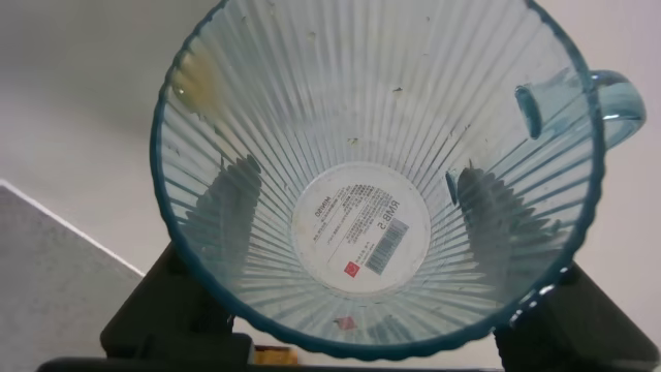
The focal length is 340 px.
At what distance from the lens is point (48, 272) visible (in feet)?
1.084

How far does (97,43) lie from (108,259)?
285 mm

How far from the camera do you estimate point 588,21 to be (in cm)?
23.2

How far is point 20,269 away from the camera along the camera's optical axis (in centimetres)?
30.2

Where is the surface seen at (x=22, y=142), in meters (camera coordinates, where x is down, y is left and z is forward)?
(-0.040, 0.254, 0.276)

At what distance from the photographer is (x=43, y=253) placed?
12.82 inches

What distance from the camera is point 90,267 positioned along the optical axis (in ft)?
1.270

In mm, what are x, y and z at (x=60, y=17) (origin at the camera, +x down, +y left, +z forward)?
(-119, 185, 229)

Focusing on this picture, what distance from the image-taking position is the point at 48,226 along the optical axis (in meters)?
0.329

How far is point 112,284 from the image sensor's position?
1.399ft

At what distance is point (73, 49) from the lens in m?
0.239

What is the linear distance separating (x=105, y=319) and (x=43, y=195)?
0.184 metres

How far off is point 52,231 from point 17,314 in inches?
3.08

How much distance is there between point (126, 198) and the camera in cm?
33.5

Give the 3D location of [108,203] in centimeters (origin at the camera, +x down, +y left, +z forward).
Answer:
(1.3, 22.2, 33.7)
